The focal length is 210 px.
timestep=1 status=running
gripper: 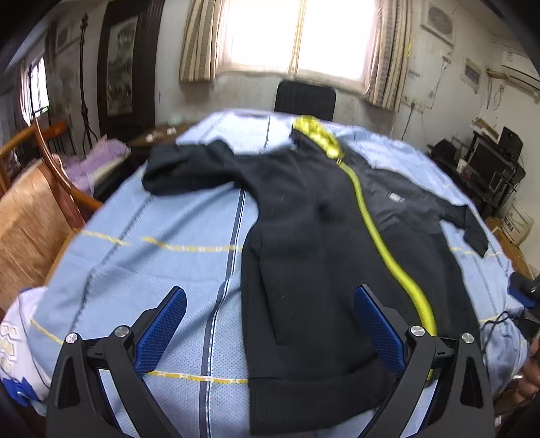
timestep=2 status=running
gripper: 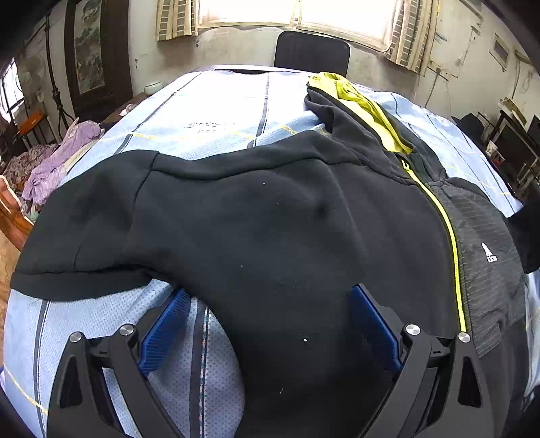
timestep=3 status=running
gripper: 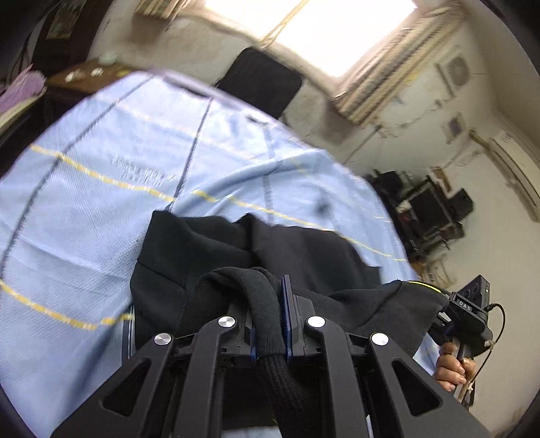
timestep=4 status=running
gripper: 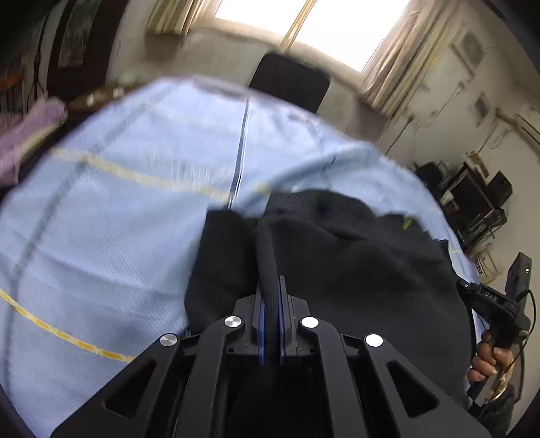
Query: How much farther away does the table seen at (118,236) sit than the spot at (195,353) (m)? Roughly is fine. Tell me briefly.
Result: About 0.07 m.
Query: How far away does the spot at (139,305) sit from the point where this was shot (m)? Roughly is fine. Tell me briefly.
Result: Approximately 0.11 m.
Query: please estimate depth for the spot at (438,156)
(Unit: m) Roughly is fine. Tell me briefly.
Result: I'd estimate 1.22 m.
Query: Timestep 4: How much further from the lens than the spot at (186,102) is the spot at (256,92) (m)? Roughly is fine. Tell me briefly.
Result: That's about 0.69 m.
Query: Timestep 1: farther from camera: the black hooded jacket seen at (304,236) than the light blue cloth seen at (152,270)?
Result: Yep.
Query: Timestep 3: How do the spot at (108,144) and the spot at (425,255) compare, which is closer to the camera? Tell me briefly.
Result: The spot at (108,144) is in front.
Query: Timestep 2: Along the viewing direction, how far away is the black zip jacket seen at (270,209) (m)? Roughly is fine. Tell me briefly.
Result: Depth: 0.14 m.
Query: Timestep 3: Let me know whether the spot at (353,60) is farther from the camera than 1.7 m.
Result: Nope.
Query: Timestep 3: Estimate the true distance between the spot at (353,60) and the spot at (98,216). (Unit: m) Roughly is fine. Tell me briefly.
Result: Somewhere around 1.44 m.
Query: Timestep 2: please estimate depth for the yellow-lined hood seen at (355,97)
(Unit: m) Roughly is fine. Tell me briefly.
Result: I'd estimate 0.28 m.
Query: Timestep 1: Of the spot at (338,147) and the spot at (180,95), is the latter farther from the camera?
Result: Yep.
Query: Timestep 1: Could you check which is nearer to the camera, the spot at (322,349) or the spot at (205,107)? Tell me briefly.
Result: The spot at (322,349) is nearer.
